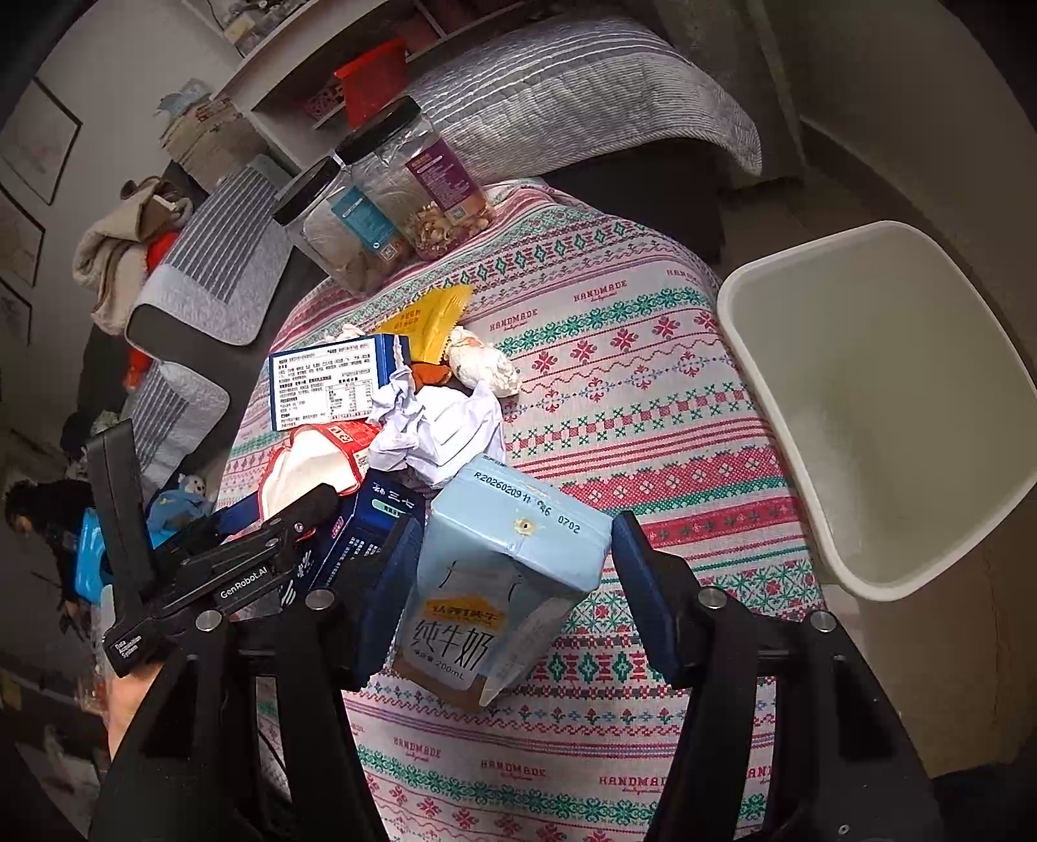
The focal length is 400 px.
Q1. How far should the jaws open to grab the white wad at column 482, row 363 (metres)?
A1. 0.031 metres

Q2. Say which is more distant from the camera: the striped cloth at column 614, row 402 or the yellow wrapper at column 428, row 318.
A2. the yellow wrapper

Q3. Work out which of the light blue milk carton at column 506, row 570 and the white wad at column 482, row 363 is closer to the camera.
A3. the light blue milk carton

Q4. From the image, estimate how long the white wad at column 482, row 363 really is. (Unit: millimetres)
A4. 62 millimetres

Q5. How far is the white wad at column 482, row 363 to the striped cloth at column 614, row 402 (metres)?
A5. 0.089 metres

